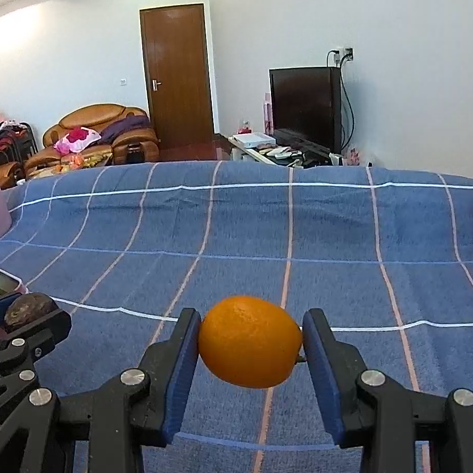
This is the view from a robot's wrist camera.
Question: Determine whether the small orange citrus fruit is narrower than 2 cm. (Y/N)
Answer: N

